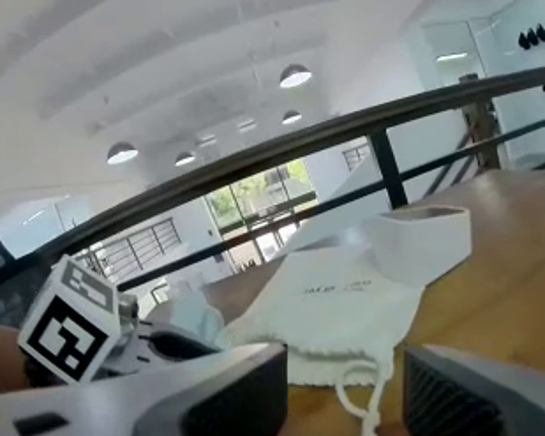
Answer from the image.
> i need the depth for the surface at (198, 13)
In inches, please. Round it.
134
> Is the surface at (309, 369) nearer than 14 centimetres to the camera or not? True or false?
False.
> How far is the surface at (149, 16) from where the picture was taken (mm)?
3161
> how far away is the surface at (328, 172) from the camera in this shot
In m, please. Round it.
7.71
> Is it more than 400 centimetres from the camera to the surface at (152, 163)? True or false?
True.
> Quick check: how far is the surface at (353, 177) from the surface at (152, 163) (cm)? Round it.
666
